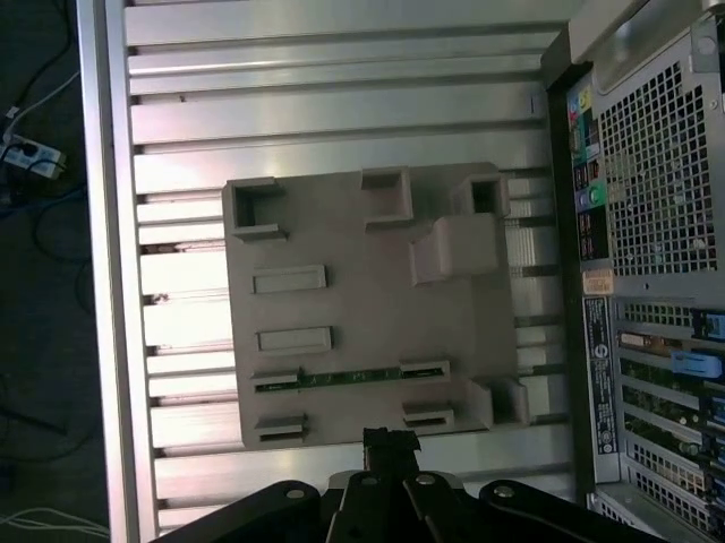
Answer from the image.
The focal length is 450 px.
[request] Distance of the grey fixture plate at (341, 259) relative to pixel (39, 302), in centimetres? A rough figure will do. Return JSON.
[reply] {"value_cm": 113}
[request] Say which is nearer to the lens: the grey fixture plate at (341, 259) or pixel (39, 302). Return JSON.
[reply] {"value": "grey fixture plate at (341, 259)"}
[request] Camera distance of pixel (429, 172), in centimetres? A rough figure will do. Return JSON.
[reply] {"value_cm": 35}
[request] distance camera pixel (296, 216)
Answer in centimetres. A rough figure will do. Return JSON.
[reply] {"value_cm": 34}
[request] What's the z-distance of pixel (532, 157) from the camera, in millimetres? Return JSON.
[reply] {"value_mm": 357}
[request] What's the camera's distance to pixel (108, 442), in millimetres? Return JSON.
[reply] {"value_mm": 344}
